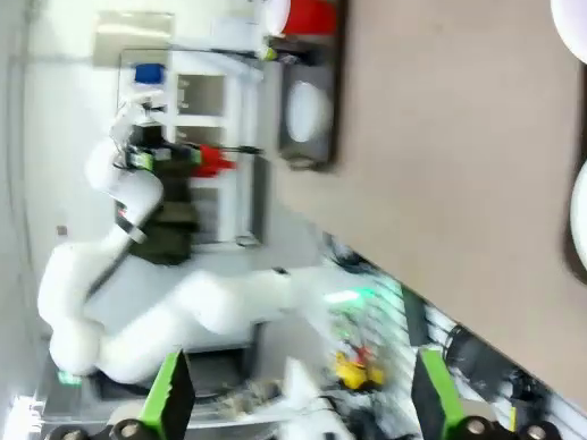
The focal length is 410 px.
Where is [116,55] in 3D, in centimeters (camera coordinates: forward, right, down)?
(340.8, -164.5, -156.4)

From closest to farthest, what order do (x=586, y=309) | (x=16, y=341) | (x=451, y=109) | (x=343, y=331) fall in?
(x=586, y=309), (x=451, y=109), (x=343, y=331), (x=16, y=341)

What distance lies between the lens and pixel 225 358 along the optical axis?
3.896 metres

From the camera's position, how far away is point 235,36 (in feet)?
12.194

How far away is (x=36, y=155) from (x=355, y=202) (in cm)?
379.4

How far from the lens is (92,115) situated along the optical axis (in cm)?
349.0

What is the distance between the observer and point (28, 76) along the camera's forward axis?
3.179 m

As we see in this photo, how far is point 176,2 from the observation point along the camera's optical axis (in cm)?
345.2

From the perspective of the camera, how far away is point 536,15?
32.8 centimetres

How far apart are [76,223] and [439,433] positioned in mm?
4247

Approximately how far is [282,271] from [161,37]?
336.8cm

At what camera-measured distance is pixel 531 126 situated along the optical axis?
0.355 m

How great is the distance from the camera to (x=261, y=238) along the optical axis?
170.55 inches

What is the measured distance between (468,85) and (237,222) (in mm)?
3828

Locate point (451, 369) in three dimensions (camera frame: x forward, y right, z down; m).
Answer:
(0.655, 0.278, 0.259)

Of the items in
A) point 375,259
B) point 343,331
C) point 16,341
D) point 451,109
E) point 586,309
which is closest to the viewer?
point 586,309

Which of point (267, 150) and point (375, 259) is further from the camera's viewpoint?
point (267, 150)

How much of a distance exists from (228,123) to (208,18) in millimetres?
1064

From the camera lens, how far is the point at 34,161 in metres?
3.425

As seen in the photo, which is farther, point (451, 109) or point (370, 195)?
point (370, 195)

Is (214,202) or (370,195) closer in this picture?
(370,195)

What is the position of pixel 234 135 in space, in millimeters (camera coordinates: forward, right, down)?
(3978, -578, -835)

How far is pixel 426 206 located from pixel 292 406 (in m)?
0.963
